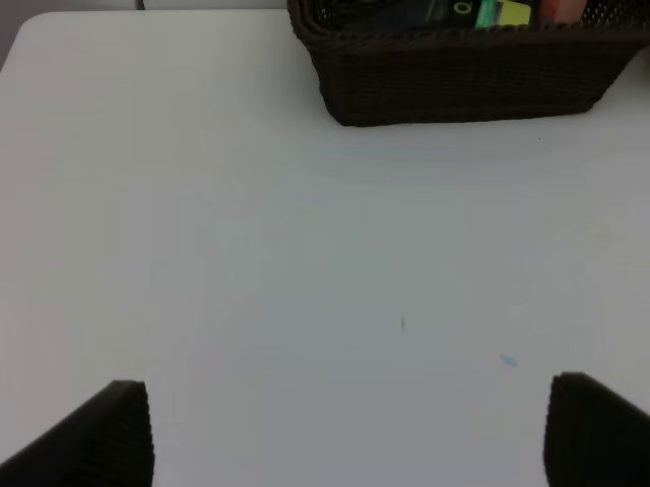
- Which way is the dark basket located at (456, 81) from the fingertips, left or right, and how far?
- 9.9 cm right, roughly.
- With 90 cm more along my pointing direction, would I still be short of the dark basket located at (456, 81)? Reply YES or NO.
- NO
